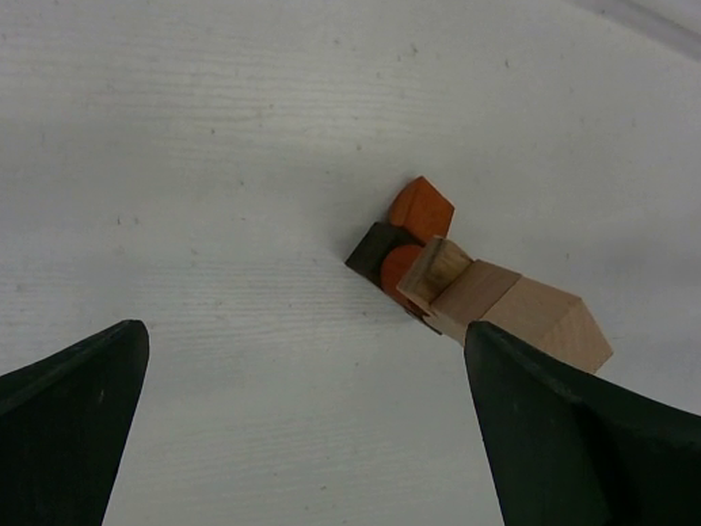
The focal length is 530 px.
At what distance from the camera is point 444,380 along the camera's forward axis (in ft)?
1.111

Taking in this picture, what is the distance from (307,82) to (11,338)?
18.4 cm

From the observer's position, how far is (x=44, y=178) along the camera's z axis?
0.225m

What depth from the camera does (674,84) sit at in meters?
0.361

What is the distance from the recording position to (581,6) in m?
0.316

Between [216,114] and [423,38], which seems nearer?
[216,114]

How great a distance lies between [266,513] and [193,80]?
9.52 inches

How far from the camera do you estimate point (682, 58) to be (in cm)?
35.8

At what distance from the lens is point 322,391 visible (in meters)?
0.304

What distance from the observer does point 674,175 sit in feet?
1.251

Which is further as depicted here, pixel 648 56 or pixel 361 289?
pixel 648 56

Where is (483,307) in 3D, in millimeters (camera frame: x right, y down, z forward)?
(51, 17, 207)

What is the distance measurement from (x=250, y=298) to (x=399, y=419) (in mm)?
128

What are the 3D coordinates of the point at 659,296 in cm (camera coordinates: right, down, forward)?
(23.3, 2.5, 40.5)

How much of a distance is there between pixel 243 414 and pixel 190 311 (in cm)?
6.7

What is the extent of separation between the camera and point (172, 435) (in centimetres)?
27.4

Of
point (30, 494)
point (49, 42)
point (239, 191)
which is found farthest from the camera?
point (239, 191)

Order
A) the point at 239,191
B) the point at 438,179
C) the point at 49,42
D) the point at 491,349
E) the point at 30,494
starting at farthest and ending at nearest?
the point at 438,179 > the point at 239,191 > the point at 49,42 > the point at 491,349 > the point at 30,494

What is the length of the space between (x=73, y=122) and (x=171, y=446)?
6.63 inches

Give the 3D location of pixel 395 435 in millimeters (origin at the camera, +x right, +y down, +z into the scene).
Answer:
(28, 109, 332)

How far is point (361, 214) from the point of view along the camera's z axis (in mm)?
289

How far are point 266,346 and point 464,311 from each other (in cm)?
11.8
